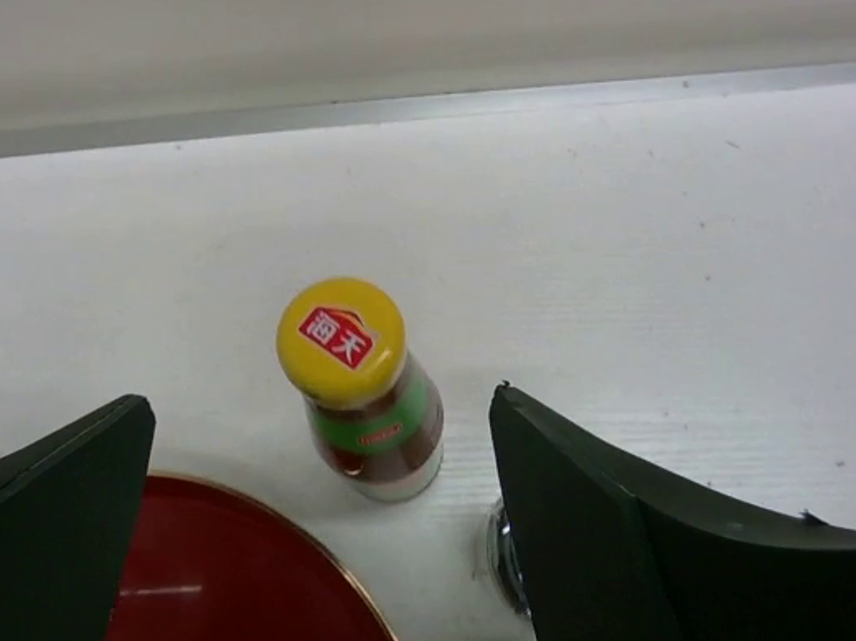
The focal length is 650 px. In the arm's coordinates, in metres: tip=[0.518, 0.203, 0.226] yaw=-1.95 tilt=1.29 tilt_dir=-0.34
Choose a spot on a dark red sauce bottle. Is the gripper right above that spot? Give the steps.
Dark red sauce bottle: pixel (371, 421)
Spot straight below the gripper: (370, 484)
Offset right in the picture ≈ 0.007 m
Offset up in the picture ≈ 0.007 m
Picture right, in the arm's axes = (cos(yaw), sin(yaw)) = (cos(-1.95), sin(-1.95)) = (-0.370, -0.929)
Picture up, in the arm's axes = (-sin(yaw), cos(yaw)) = (0.929, -0.370)
Move = offset right × picture right + offset up × picture up = 0.007 × (-0.370, -0.929) + 0.007 × (0.929, -0.370) = (0.004, -0.009) m
New position = tip + move = (0.518, 0.203) + (0.004, -0.009) = (0.522, 0.194) m
Length of the move = √(0.004² + (-0.009)²) = 0.010 m
Lined up (within 0.02 m)? 0.010 < 0.02, so yes
